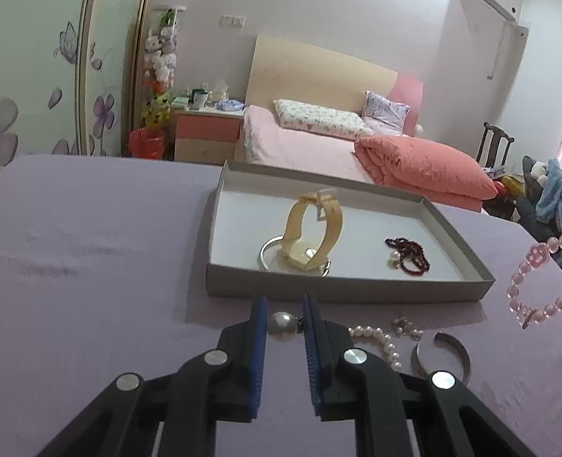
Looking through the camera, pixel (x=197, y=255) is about 26.8 centimetres away.
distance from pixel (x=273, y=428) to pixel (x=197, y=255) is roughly 17.1 centimetres
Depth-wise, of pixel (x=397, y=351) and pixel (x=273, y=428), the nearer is pixel (x=273, y=428).
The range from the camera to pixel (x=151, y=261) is 24.8 centimetres.
